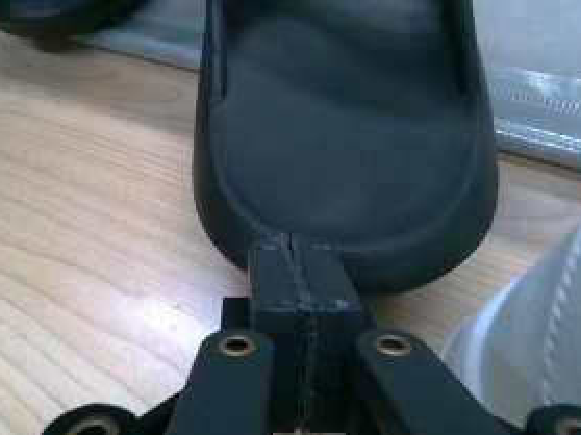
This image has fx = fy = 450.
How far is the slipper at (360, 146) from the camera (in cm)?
11.8
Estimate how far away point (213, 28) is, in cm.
15.0
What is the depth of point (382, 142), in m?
0.125
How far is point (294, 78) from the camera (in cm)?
14.9
